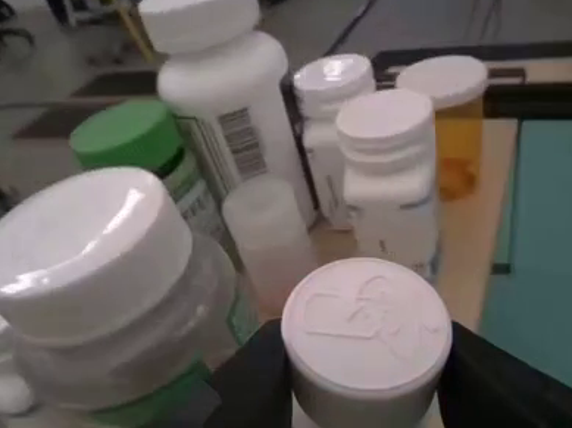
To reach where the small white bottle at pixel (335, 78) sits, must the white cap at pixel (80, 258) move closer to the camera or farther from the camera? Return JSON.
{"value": "farther"}
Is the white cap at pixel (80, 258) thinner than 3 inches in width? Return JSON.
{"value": true}
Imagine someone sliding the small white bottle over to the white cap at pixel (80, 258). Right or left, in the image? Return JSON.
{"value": "left"}
